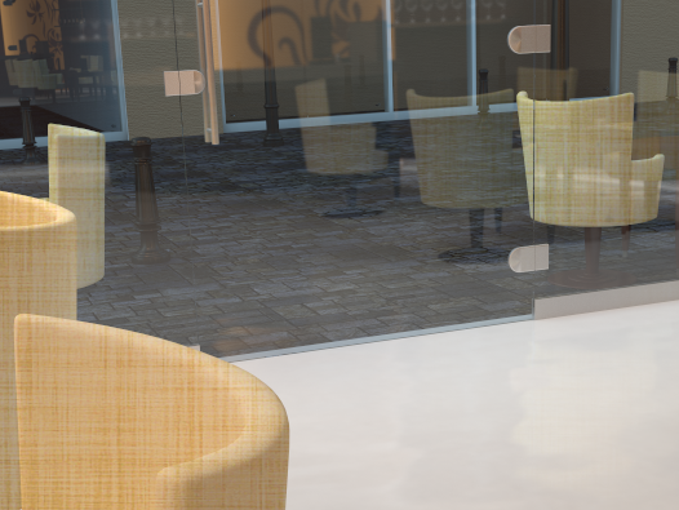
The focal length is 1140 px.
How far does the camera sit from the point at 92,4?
452 centimetres

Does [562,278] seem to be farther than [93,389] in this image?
Yes

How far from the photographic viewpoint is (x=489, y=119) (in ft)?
17.1

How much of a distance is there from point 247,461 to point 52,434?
62 centimetres

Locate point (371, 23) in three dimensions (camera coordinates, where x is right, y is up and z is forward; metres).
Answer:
(0.13, 0.98, 4.95)

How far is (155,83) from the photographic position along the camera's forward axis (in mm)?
4658

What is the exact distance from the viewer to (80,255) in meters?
4.66

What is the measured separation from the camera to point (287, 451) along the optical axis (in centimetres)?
117

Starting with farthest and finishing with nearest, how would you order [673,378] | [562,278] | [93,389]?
[562,278], [673,378], [93,389]

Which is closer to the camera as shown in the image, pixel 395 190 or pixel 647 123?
pixel 395 190

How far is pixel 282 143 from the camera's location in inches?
193

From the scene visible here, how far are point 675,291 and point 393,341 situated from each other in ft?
5.07

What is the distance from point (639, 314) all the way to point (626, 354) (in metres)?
0.70

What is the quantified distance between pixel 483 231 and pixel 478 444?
164cm

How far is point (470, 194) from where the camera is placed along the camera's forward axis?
5.25m

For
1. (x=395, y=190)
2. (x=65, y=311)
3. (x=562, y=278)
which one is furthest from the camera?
(x=562, y=278)

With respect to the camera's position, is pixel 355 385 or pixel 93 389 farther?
pixel 355 385

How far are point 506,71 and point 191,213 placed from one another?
1566 millimetres

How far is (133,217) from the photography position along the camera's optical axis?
471cm

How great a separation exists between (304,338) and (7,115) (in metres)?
1.57

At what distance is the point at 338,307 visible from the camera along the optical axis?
5.11m

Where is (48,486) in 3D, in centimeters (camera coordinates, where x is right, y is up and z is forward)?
(-41, -32, 158)

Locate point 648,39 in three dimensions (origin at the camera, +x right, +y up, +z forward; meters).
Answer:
(1.44, 1.00, 5.45)
